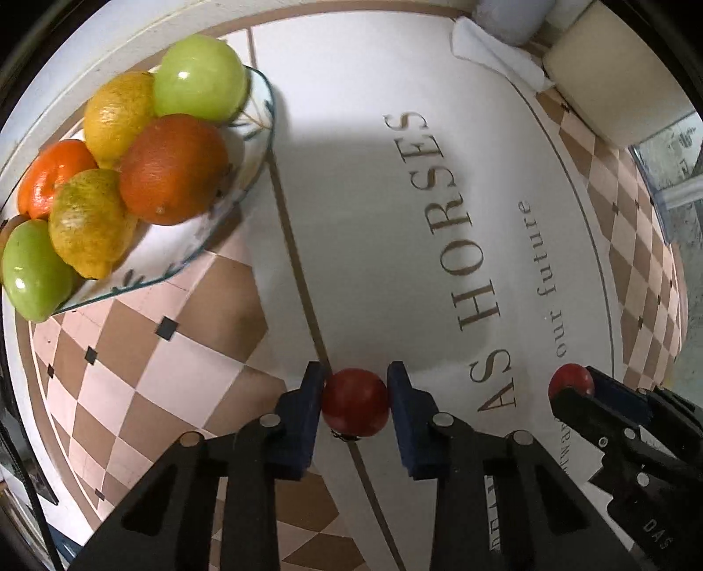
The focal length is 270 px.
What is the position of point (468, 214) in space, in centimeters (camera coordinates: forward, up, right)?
(14.7, 5.0, 6.9)

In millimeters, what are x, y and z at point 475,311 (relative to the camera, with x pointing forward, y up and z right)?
(143, -8, 70)

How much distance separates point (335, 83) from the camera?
0.15 metres

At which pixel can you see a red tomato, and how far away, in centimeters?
(355, 402), 10.4 centimeters

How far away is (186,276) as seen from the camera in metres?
0.13

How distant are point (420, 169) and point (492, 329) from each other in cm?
10.5

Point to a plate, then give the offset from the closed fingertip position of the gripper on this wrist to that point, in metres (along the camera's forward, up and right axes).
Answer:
[229,207], offset (-0.022, 0.076, -0.056)

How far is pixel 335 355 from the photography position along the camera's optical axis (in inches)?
5.34

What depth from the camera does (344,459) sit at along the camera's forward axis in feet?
0.43

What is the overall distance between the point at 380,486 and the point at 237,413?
0.10 metres

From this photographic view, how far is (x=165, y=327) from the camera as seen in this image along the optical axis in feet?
0.42

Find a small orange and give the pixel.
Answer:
(55, 176)

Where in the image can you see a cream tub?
[611, 97]

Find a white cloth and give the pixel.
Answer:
[497, 57]

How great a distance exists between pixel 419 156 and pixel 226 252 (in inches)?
5.00

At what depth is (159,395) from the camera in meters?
0.12

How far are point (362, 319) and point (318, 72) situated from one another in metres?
0.18

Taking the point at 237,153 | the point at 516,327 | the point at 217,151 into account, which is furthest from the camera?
the point at 516,327

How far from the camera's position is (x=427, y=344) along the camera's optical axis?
0.459 feet

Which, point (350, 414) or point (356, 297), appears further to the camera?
point (356, 297)

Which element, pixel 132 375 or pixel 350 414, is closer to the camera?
pixel 350 414

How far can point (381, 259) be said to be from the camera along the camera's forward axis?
0.14 metres

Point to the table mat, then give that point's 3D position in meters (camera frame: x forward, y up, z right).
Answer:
(352,220), at (0.140, 0.042, -0.001)
